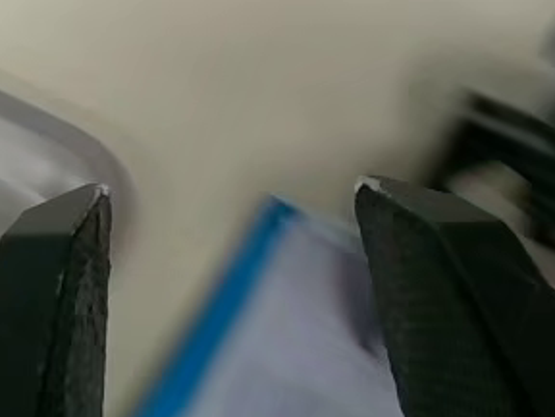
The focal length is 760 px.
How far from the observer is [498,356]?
68 millimetres

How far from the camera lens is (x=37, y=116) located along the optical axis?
10.62 inches

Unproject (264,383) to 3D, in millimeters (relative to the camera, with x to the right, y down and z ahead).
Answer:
(-4, 49, 223)

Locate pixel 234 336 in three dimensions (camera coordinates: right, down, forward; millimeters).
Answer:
(-13, 38, 233)

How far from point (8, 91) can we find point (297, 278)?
141 mm

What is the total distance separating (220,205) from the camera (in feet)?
0.893

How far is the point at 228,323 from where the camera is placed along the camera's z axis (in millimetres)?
236

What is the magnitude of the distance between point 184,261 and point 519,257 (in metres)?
0.183

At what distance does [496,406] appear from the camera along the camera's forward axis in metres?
0.068

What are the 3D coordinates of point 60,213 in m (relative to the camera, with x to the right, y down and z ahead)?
(-0.024, 0.001, 0.083)

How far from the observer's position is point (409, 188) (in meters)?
0.098

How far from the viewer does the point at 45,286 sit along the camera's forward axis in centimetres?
6.9

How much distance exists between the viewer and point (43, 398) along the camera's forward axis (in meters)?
0.061

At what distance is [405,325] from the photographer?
89 millimetres

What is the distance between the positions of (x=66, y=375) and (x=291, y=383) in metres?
0.163
